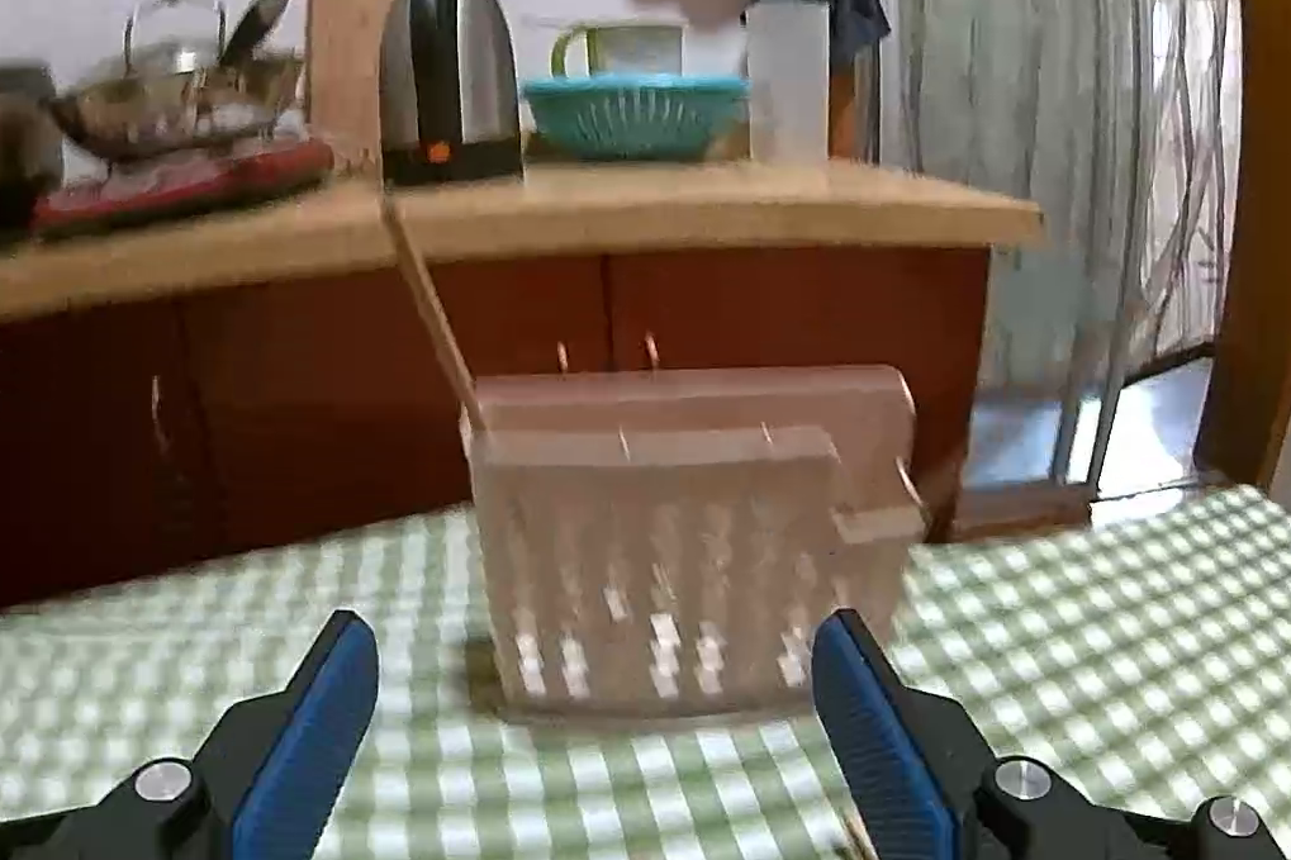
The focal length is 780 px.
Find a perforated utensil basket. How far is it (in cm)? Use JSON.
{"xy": [672, 528], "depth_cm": 28.7}
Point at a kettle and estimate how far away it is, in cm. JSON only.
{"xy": [446, 48], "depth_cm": 66.5}
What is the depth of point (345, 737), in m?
0.10
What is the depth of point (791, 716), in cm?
33.3
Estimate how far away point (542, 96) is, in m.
0.85
